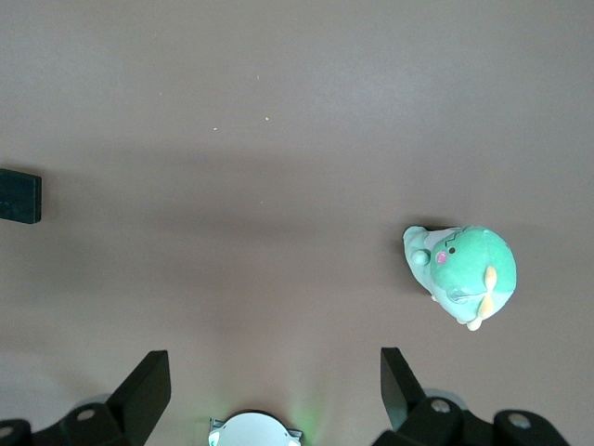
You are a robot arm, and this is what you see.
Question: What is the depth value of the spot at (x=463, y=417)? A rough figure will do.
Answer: Approximately 10 centimetres

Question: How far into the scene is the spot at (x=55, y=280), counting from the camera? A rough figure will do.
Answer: Approximately 66 centimetres

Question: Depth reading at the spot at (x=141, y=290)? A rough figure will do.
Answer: Approximately 65 centimetres

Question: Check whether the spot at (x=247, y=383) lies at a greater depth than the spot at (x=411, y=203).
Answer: Yep

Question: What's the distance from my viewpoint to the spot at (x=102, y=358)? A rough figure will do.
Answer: Approximately 70 centimetres

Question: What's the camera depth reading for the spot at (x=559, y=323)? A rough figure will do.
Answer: Approximately 63 centimetres

